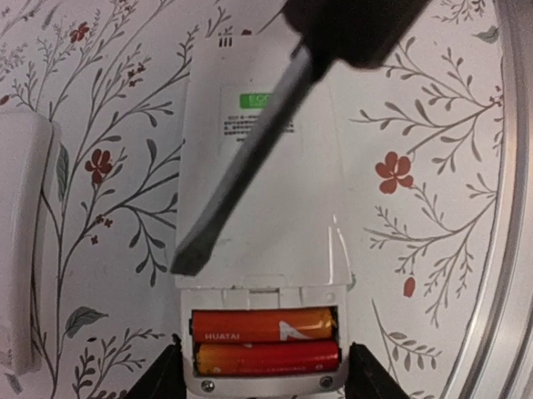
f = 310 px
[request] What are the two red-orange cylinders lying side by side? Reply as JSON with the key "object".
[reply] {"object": "batteries"}
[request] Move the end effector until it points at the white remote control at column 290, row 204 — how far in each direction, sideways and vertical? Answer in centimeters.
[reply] 1 cm right / 5 cm up.
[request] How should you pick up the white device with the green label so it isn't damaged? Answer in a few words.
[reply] Grip its sides gently, keep it level
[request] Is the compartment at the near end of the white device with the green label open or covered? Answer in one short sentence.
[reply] The compartment is open.
